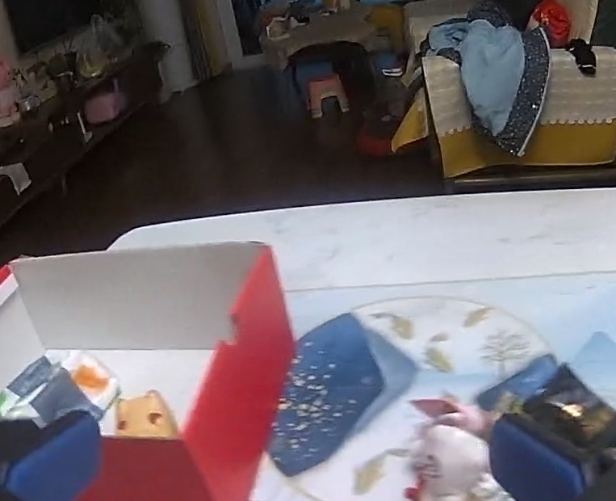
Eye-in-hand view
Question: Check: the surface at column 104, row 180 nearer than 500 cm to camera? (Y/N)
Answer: Y

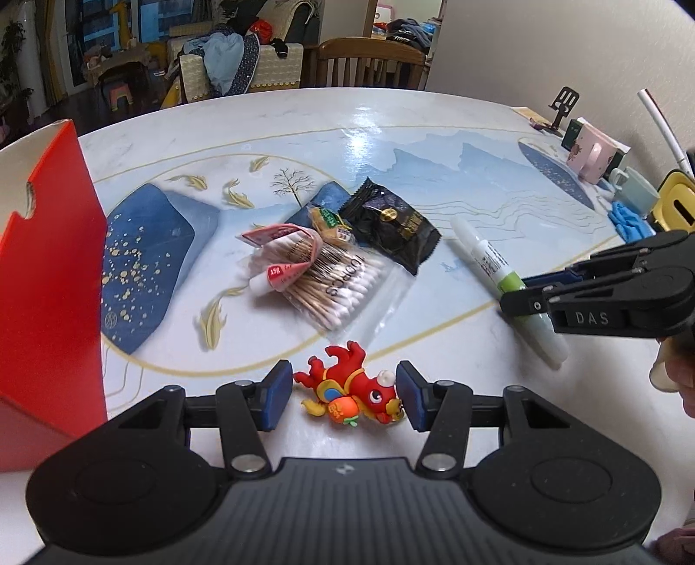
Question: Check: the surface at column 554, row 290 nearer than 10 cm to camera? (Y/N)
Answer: N

